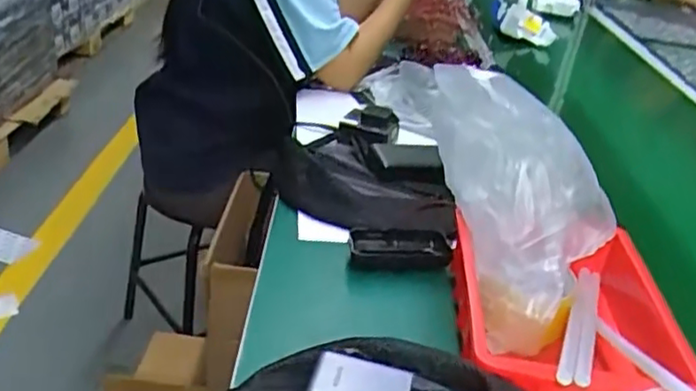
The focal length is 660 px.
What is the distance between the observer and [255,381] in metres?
0.522

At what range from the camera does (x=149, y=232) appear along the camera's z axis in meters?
1.535

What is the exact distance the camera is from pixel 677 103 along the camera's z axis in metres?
1.499

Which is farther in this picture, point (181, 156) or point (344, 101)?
point (181, 156)

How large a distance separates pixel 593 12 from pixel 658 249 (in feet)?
3.599

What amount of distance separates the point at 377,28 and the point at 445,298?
1.919 ft

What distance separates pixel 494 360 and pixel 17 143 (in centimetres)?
244.5

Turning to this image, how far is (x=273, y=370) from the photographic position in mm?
528

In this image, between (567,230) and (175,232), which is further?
(175,232)

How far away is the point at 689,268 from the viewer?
1144 mm

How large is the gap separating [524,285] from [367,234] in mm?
194

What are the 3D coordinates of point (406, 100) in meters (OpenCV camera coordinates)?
(0.098, -0.159, 1.101)

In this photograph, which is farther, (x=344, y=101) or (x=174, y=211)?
(x=174, y=211)

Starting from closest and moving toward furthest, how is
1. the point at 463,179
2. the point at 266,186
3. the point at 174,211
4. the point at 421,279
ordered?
the point at 463,179 → the point at 421,279 → the point at 266,186 → the point at 174,211

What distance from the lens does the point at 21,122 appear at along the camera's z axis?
2.453m

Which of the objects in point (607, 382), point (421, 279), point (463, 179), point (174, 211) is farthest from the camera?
point (174, 211)

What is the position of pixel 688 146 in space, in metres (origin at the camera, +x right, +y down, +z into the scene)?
(0.682, -0.099, 1.323)

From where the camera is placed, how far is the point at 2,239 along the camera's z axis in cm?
194.2

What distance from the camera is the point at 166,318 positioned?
5.489 ft

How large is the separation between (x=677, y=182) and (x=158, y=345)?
107.5cm

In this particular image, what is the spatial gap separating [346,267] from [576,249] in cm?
24.7

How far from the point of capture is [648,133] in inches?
60.23

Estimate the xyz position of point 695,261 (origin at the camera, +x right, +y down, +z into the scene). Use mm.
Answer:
(599, 114, 1138)
